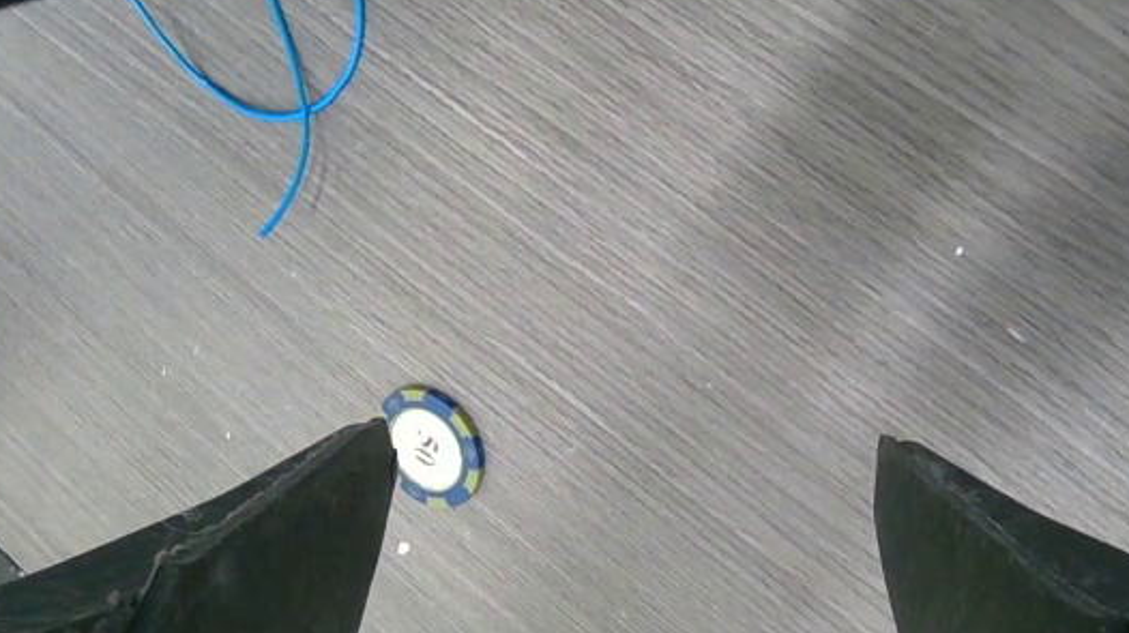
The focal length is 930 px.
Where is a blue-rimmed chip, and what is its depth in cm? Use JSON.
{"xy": [432, 445], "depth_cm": 28.5}
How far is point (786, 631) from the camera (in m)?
0.25
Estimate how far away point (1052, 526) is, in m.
0.10
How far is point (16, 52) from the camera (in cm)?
31.7
